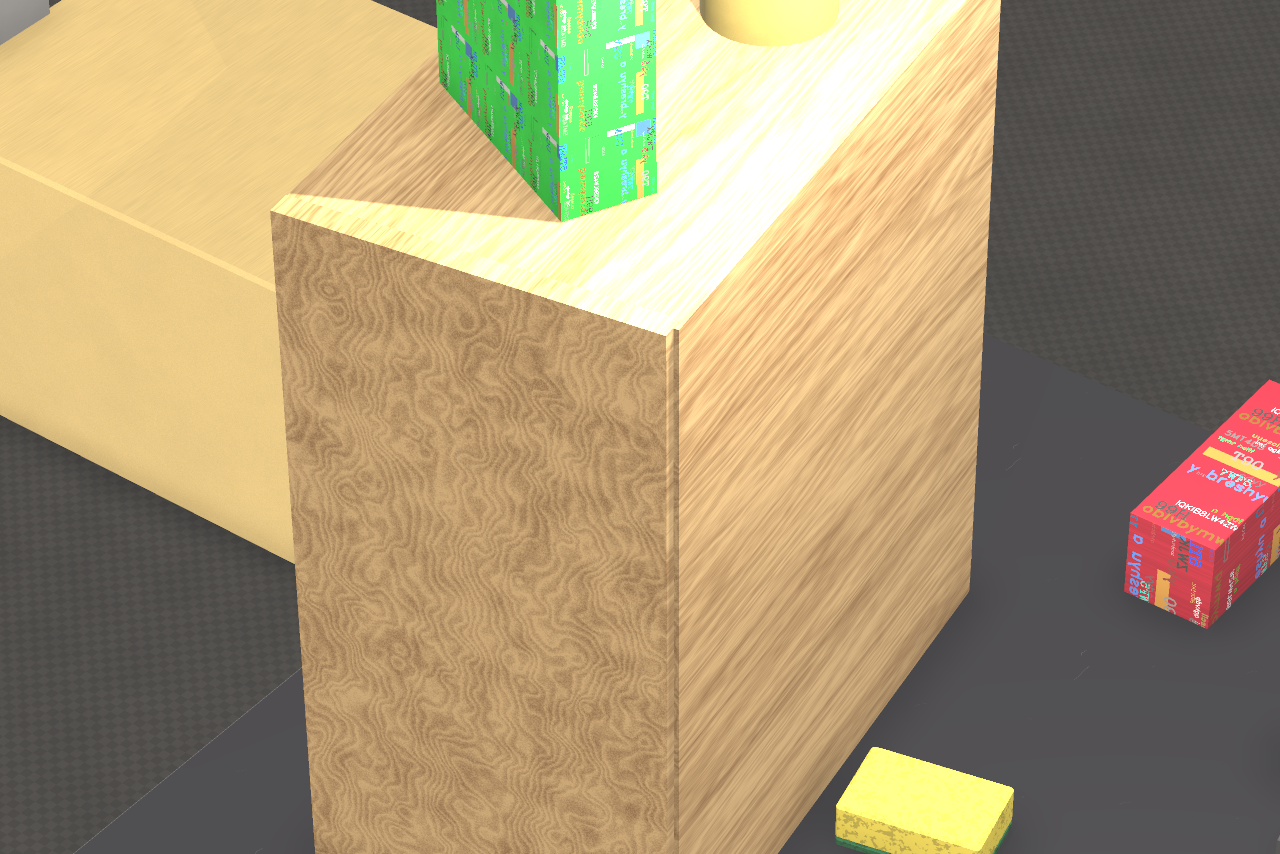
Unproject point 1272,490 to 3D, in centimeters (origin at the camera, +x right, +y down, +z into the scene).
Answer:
(44.7, 4.5, 313.8)

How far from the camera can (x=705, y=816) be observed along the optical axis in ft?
9.218

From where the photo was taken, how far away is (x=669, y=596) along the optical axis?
2.650 metres

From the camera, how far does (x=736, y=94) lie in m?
2.718

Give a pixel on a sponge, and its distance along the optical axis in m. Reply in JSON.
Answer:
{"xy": [921, 809], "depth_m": 2.939}

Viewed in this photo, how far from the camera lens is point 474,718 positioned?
109.98 inches

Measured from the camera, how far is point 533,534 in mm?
2672

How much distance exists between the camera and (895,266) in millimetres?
2827

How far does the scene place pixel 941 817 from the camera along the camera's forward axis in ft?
9.622

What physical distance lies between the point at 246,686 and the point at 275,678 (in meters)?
0.028

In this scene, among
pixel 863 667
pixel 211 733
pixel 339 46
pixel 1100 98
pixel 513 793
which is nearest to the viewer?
pixel 513 793

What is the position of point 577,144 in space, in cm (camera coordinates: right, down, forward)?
(-3.6, -16.4, 258.4)

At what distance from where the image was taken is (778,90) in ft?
8.927

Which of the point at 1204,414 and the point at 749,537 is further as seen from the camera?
the point at 1204,414

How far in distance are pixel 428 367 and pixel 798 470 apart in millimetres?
273

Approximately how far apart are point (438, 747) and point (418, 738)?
0.58 inches

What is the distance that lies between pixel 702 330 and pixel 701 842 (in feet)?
1.338

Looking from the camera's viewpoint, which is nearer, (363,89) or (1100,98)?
(363,89)
